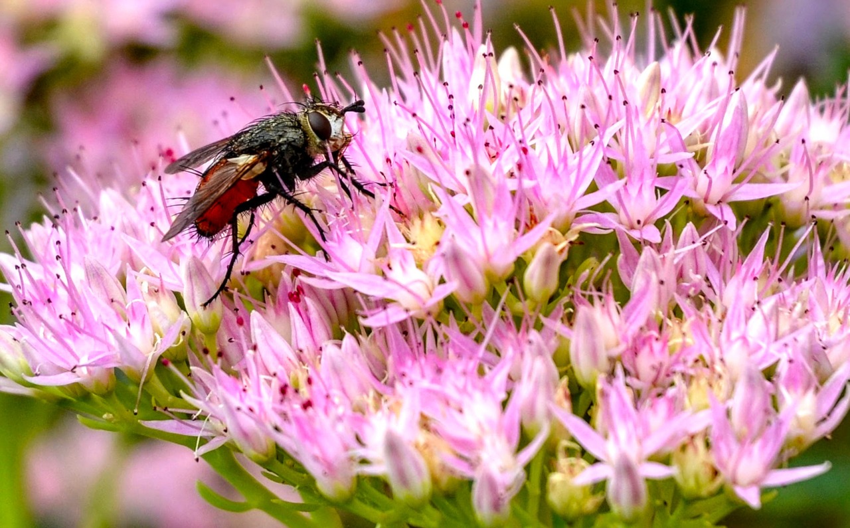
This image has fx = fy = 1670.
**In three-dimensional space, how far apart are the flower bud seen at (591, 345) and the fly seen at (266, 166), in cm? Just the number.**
2.0

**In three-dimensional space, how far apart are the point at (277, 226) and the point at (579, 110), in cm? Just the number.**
1.6

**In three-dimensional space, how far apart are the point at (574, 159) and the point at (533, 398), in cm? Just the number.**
1.2

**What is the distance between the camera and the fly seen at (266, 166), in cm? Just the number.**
8.2

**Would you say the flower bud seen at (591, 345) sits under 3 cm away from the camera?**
No

